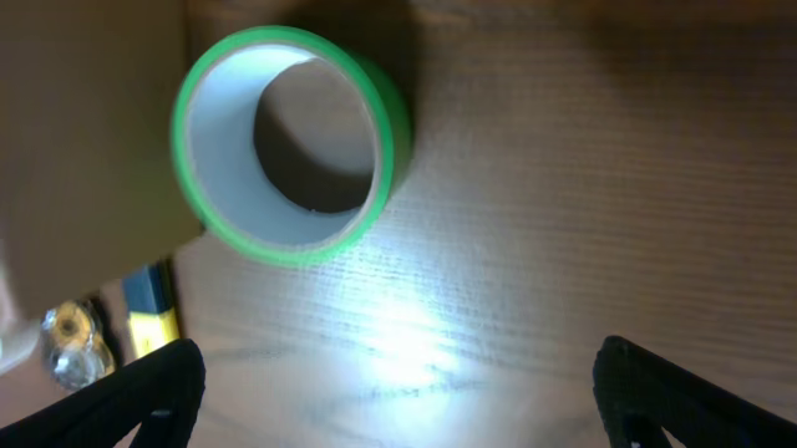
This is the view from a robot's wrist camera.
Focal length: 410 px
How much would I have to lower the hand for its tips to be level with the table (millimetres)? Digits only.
112
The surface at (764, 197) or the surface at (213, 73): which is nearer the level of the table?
surface at (764, 197)
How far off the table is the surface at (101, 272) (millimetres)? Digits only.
59
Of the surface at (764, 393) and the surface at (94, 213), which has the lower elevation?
surface at (764, 393)
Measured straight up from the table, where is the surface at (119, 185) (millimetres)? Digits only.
45
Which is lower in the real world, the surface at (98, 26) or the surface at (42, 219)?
surface at (98, 26)
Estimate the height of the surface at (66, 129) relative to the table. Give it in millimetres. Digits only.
62
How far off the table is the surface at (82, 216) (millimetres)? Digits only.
62
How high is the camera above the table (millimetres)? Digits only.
191
